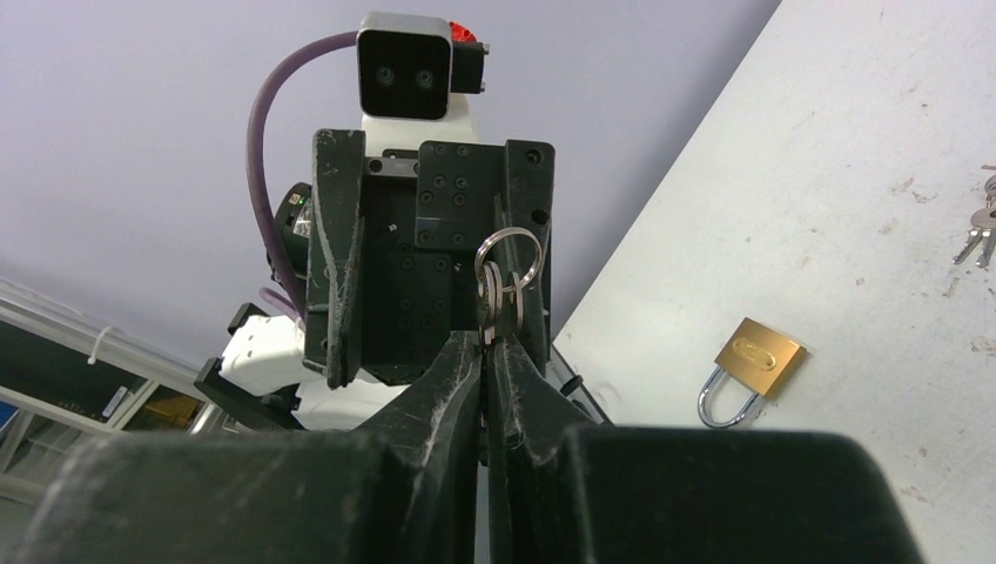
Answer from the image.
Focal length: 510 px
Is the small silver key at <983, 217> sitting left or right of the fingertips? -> right
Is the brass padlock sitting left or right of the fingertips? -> right
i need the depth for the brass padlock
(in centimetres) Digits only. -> 42.5
